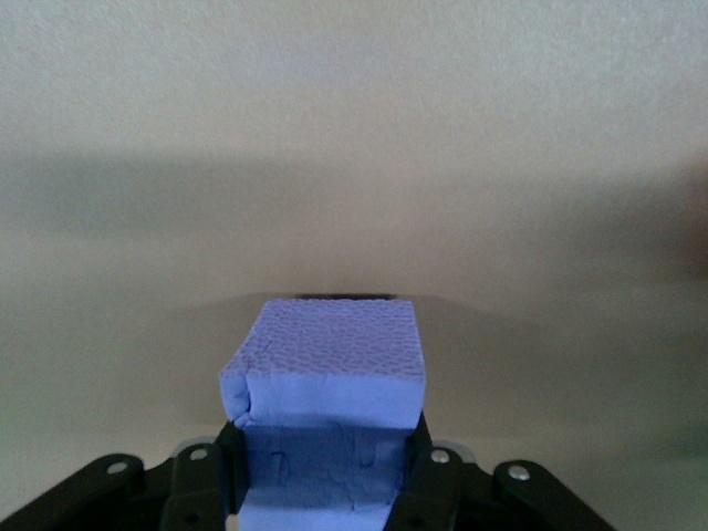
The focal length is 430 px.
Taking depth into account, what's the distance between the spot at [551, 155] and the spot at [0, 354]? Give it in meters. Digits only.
0.262

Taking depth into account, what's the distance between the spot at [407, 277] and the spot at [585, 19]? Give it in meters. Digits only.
0.112

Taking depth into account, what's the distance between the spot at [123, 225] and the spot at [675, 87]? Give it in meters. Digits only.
0.219

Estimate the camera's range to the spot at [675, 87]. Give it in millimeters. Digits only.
153

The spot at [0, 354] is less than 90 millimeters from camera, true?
No.

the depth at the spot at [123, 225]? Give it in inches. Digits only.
7.0

